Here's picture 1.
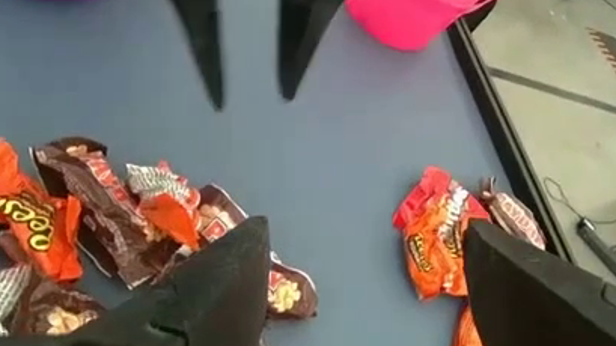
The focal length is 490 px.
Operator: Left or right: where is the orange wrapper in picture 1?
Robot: left
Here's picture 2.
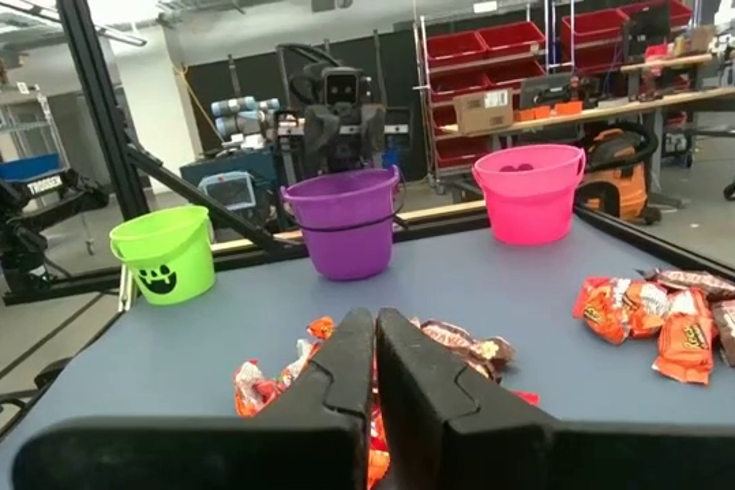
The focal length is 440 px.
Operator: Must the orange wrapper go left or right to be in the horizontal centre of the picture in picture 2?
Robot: left
